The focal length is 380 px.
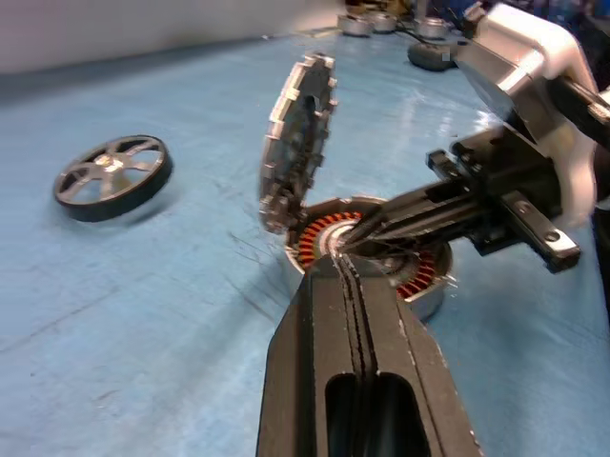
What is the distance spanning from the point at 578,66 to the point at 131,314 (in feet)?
0.750

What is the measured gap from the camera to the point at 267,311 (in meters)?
0.207

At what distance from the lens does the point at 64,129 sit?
380 millimetres

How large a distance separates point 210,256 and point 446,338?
0.485 feet

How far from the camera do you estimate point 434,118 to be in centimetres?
47.4

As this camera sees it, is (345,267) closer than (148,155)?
Yes

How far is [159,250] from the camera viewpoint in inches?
9.50

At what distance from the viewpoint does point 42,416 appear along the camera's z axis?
0.153 metres

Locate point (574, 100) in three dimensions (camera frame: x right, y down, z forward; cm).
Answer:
(10.1, -4.9, 13.9)

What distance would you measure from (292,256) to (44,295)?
0.455 ft

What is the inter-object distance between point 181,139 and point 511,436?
35.4cm

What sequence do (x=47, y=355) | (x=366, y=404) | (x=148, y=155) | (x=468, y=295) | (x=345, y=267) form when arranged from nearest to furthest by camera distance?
(x=366, y=404) < (x=345, y=267) < (x=47, y=355) < (x=468, y=295) < (x=148, y=155)

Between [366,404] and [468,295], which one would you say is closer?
[366,404]

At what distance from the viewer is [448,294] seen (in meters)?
0.226

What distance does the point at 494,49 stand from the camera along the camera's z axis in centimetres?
14.8

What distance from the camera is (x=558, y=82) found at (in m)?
0.140

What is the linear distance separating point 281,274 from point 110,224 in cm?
13.0

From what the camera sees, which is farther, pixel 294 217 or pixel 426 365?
pixel 294 217

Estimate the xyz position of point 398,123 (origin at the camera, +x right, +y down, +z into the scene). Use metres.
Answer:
(0.114, -0.131, 0.455)

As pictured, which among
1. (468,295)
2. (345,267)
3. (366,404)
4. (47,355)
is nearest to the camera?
(366,404)

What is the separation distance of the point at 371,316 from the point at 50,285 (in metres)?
0.211

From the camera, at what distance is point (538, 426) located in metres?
0.164

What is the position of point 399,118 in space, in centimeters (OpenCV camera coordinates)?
(11.8, -14.0, 46.7)
